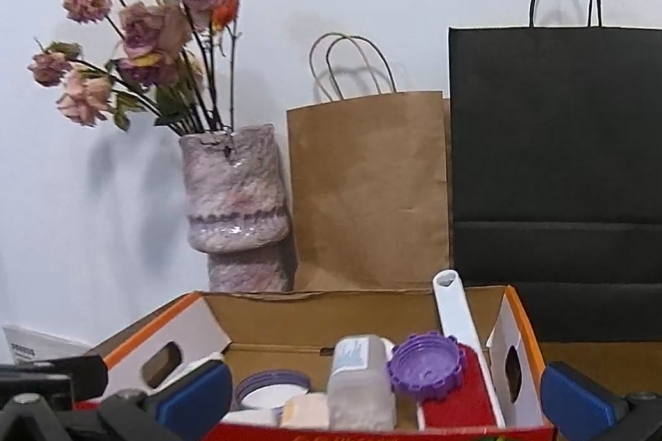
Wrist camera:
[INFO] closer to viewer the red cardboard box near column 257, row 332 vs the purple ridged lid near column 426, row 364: The purple ridged lid
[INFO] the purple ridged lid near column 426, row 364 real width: 5.1 cm
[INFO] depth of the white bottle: 29.8 cm
